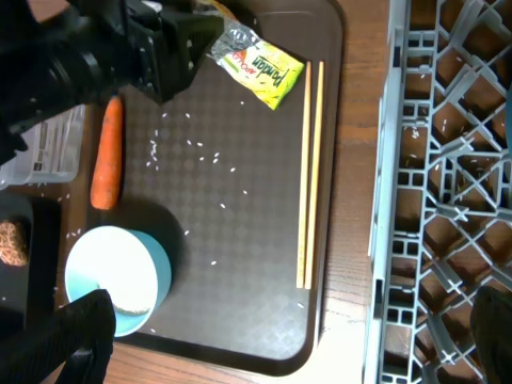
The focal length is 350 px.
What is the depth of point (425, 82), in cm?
33.6
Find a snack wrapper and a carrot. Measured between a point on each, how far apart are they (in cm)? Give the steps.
Snack wrapper: pixel (257, 63), depth ≈ 37.0 cm
Carrot: pixel (105, 187), depth ≈ 40.2 cm
Gap across the image ≈ 22.5 cm
Depth gap = 40.2 - 37.0 = 3.2 cm
Straight-line distance = √(gap across the image² + depth gap²) = √(22.5² + 3.2²) = 22.7 cm
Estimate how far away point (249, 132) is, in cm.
38.5
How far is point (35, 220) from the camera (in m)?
0.42
